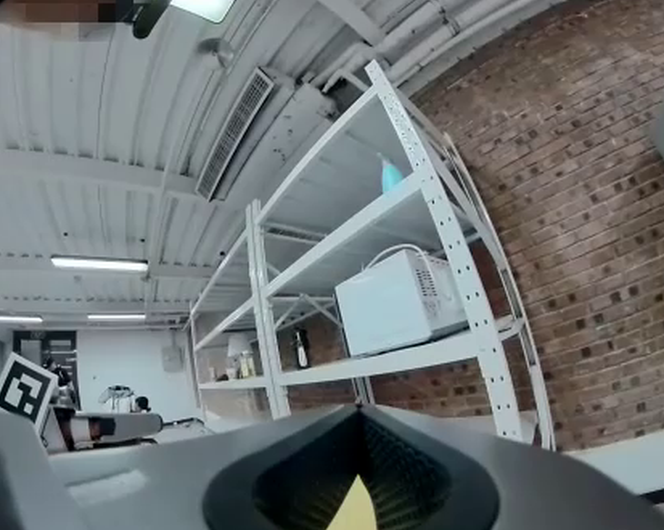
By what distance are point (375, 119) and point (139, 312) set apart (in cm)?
542.8

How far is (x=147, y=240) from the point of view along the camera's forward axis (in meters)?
2.778

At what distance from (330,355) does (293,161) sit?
1.512 m

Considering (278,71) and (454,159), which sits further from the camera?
(278,71)

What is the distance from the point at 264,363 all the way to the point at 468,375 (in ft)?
3.221

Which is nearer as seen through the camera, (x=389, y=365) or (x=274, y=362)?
(x=389, y=365)

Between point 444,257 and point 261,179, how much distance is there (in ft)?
5.108

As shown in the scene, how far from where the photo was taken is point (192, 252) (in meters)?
3.377

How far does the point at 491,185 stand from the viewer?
985mm

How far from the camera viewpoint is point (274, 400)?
1022 mm

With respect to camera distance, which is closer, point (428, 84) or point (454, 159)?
point (454, 159)

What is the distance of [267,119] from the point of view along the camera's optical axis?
152.1cm

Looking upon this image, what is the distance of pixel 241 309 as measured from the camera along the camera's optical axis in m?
1.332

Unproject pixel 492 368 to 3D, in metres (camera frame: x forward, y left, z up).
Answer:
(0.385, -0.313, -0.202)

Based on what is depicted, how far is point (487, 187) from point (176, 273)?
13.159 ft

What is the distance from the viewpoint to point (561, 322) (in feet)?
2.289

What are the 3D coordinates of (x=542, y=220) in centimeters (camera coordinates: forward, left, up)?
(79.9, -87.9, 20.9)

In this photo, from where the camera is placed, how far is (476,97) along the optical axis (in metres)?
1.050

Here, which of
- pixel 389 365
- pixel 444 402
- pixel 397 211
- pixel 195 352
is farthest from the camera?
pixel 195 352

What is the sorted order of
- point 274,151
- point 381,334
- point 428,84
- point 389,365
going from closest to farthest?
point 389,365 < point 381,334 < point 428,84 < point 274,151

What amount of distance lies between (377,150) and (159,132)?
1725 mm

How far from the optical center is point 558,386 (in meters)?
0.655

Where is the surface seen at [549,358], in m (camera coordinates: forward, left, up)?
(0.711, -0.879, -0.374)
